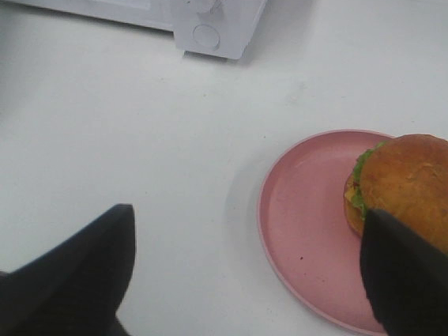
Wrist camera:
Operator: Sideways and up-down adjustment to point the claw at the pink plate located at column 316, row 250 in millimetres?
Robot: Lining the jaws up with the pink plate requires a translation of 62 mm right and 159 mm down.
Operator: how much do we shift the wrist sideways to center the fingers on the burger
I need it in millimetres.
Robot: Centering the tool tip on the burger calls for a sideways translation of 124 mm right.
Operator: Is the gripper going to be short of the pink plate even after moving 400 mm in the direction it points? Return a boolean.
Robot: False
